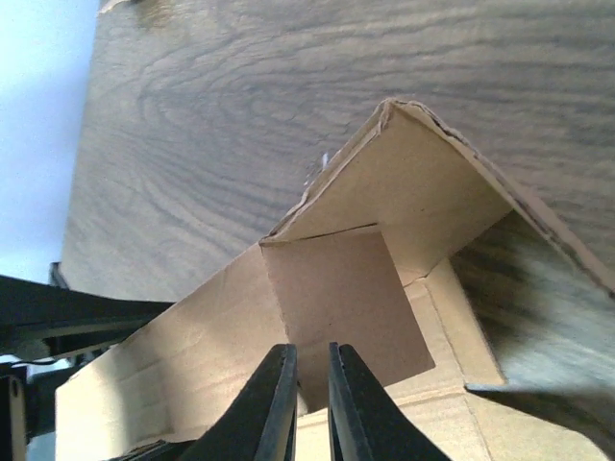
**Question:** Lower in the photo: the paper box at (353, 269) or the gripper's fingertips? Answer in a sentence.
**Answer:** The gripper's fingertips are lower in the photo.

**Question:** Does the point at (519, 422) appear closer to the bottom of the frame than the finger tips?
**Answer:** Yes.

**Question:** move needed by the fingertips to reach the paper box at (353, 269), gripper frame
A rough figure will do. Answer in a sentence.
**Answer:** The fingertips need to go 12mm right, 15mm up and 23mm forward.

